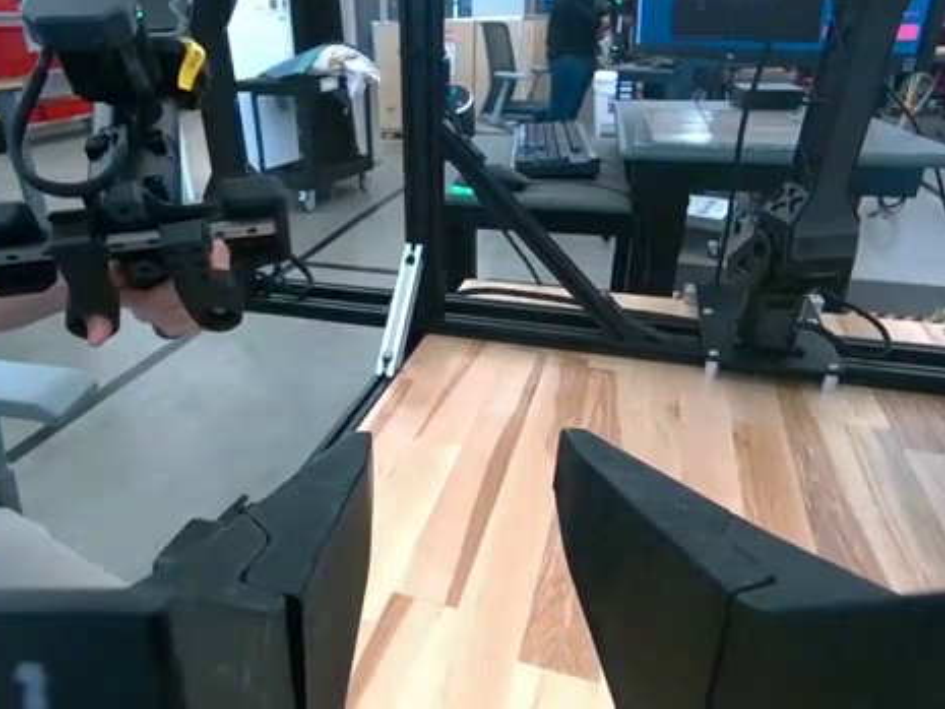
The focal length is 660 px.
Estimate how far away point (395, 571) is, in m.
0.443
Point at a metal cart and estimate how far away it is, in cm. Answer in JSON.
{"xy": [307, 173], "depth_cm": 384.3}
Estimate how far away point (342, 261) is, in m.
3.332
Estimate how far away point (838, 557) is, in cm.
44.1
